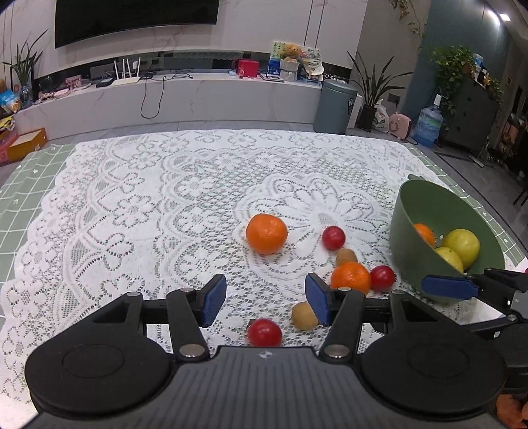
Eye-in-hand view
direction to move the red fruit at (382, 276) to reach the large orange at (266, 233), left or right: left
Considering only the image's vertical axis, the way the large orange at (266, 233) lies from the red tomato at (264, 332) is up.
The red tomato at (264, 332) is placed, relative to the red fruit at (382, 276), to the left in this shot.
